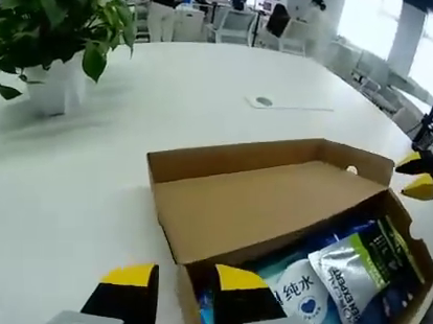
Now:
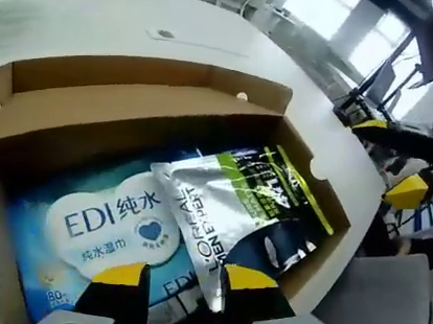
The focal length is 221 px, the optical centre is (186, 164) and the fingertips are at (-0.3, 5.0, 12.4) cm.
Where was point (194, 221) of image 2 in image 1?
[339, 294]
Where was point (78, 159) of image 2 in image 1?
[252, 257]
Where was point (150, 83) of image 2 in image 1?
[275, 165]
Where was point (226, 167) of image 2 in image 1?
[357, 248]
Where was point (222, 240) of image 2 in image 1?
[357, 305]
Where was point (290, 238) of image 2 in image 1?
[397, 294]
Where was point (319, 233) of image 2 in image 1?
[415, 284]
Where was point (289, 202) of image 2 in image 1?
[396, 264]
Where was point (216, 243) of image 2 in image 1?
[354, 308]
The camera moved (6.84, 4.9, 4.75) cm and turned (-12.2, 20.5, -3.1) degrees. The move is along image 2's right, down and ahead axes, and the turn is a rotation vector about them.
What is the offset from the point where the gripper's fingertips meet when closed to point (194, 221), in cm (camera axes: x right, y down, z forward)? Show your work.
In image 1: (339, 294)
Lens distortion: too large to triangulate
Estimated depth ≈ 15.2 cm
Right of the camera = (x − centre x) × depth ÷ focal length = (194 − 186) × 15.2 ÷ 221 = 0.6 cm
Down from the camera = (y − centre y) × depth ÷ focal length = (221 − 164) × 15.2 ÷ 221 = 3.9 cm
Offset = (right, down, depth) − fingertips = (0.6, 3.9, 15.2) − (-0.3, 5.0, 12.4) = (0.9, -1.1, 2.8) cm
Is that point where the fingertips would close? no
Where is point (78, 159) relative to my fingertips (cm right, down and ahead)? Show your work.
In image 1: (252, 257)
Lens distortion: too large to triangulate
Estimated depth ≈ 15.0 cm
Right of the camera ≈ -7.9 cm
Down from the camera ≈ -0.4 cm
Offset = (right, down, depth) − fingertips = (-7.9, -0.4, 15.0) − (-0.3, 5.0, 12.4) = (-7.6, -5.4, 2.6) cm
Is that point where the fingertips would close? no
